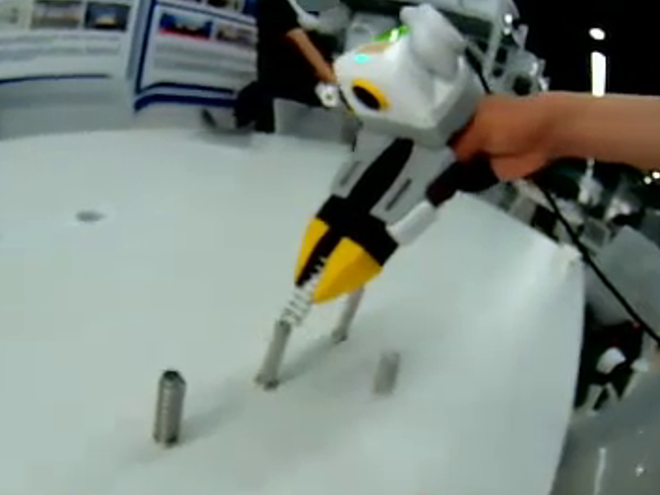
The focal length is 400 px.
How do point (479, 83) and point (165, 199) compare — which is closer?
point (479, 83)

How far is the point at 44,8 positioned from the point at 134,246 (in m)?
1.91

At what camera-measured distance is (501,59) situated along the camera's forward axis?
2876 millimetres

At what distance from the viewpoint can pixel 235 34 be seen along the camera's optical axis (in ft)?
7.68

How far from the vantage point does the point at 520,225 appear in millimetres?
1522

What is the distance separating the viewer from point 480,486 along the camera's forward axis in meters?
0.26

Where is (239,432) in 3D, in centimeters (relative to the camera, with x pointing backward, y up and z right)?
(-24.3, -12.4, -5.9)

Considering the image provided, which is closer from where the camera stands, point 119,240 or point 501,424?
point 501,424

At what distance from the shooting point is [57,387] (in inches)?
8.47

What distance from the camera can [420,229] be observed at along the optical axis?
9.92 inches

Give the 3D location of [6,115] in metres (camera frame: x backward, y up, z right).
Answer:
(-0.713, 0.380, -0.759)

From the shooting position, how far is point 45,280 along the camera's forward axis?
12.35 inches

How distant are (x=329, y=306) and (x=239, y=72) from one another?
252.4 cm

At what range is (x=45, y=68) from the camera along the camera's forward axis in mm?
1522

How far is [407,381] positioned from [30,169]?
0.70 meters

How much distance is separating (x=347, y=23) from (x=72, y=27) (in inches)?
86.39

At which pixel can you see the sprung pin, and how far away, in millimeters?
(169, 405), 195 millimeters

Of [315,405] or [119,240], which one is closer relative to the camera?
[315,405]
